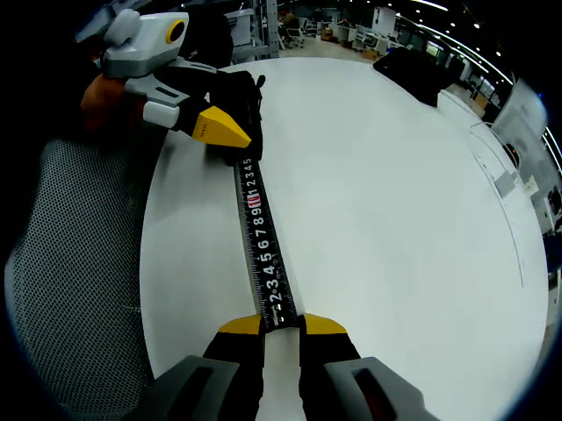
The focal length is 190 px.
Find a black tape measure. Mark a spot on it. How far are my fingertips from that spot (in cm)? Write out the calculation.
Where the fingertips would meet: pixel (288, 307), depth ≈ 12.5 cm
Black tape measure: pixel (266, 267), depth ≈ 12.1 cm
Ahead = object depth − fingertip depth = 12.1 − 12.5 = -0.4 cm
Right of the fingertips ≈ -1.5 cm
Down from the fingertips ≈ -3.2 cm
Straight-line distance = √(ahead² + right² + down²) = √((-0.4)² + (-1.5)² + (-3.2)²) = 3.6 cm
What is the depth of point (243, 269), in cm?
14.0
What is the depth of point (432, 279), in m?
0.129
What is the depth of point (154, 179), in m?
0.185
